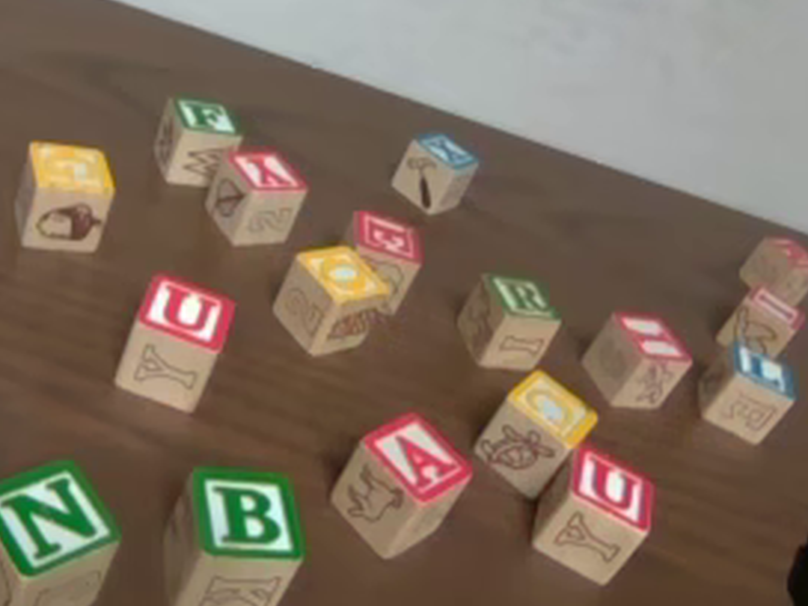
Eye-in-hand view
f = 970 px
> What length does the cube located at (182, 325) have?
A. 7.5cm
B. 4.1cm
B
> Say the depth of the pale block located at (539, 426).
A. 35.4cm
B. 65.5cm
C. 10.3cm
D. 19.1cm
A
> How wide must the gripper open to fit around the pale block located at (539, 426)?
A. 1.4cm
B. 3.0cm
B
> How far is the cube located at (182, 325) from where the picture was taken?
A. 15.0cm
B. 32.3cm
B
